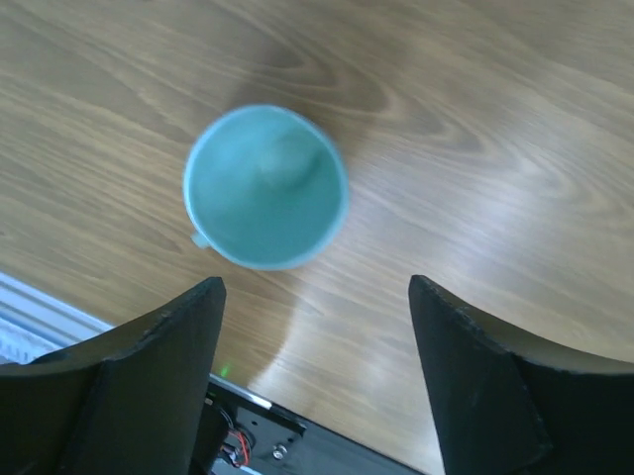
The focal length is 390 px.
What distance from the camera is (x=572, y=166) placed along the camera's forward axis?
226mm

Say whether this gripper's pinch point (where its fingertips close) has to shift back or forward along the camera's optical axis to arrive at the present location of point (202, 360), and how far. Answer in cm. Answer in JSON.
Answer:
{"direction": "back", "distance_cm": 2.6}

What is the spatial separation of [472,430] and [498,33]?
7.86 inches

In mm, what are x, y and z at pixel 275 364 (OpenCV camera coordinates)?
(-39, 119, 353)

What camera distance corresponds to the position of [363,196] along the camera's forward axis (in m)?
0.260

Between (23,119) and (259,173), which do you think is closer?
(259,173)

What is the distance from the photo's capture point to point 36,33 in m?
0.255

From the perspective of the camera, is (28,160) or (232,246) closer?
(232,246)

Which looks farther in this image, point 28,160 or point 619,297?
point 28,160

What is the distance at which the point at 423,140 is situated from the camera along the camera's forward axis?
236mm

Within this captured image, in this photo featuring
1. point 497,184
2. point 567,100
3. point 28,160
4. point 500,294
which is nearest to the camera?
point 567,100

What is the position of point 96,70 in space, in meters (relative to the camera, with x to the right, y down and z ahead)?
(-0.149, -0.110, 0.258)

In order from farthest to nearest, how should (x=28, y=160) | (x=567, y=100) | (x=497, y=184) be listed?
(x=28, y=160) > (x=497, y=184) > (x=567, y=100)

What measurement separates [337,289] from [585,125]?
190 millimetres

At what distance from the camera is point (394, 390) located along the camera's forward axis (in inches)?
13.28

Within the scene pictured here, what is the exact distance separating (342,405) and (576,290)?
0.220 metres

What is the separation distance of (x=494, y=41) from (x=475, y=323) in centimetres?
17.6

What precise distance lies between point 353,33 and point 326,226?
0.360 feet

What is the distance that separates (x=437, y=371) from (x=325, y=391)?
262 millimetres

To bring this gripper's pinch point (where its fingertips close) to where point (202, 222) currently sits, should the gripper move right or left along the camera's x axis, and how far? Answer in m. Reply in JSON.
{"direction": "left", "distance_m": 0.066}

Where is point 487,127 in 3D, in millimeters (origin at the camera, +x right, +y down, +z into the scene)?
(99, -63, 225)

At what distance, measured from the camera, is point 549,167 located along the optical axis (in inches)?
9.00

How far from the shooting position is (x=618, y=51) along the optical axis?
0.197 m

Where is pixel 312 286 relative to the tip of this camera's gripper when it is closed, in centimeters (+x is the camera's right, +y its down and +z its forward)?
(-0.3, 2.2, 15.3)

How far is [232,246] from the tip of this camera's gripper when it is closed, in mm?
96

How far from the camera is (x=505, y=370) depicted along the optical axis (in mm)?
73

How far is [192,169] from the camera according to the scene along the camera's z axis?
0.212m
